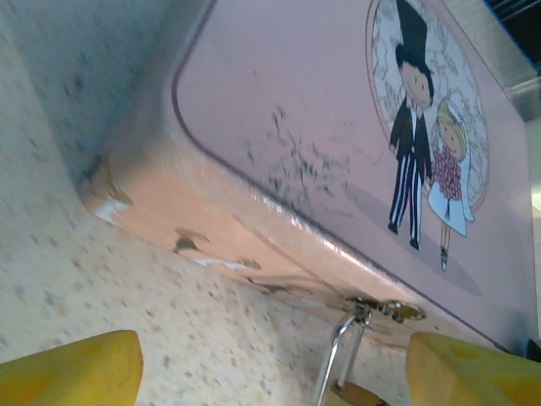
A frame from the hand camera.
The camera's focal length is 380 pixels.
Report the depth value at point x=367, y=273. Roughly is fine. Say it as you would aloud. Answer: Thirteen centimetres
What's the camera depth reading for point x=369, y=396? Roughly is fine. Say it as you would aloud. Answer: Eighteen centimetres
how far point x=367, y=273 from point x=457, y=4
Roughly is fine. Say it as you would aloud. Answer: Fifty-one centimetres
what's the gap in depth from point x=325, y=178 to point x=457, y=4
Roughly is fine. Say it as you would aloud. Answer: Thirty-eight centimetres
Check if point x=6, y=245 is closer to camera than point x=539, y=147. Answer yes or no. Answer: Yes
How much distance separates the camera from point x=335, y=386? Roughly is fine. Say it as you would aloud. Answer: Nineteen centimetres
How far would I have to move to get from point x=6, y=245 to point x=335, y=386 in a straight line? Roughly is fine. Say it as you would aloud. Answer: Sixteen centimetres
